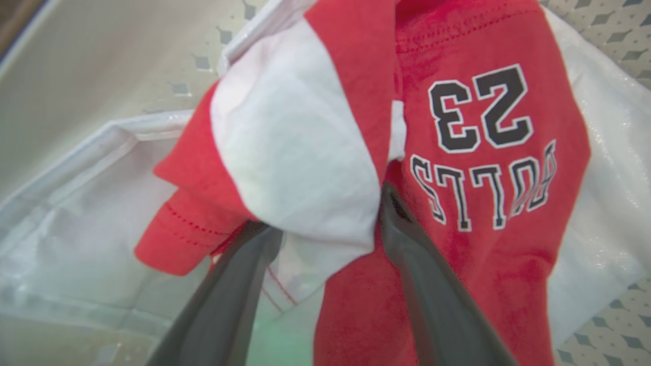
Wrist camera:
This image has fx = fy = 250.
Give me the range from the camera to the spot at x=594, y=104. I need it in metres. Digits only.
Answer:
0.128
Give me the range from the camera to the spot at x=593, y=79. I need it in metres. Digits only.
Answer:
0.129
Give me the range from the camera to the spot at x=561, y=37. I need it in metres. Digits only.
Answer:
0.130
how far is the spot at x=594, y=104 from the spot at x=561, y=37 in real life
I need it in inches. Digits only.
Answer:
1.7
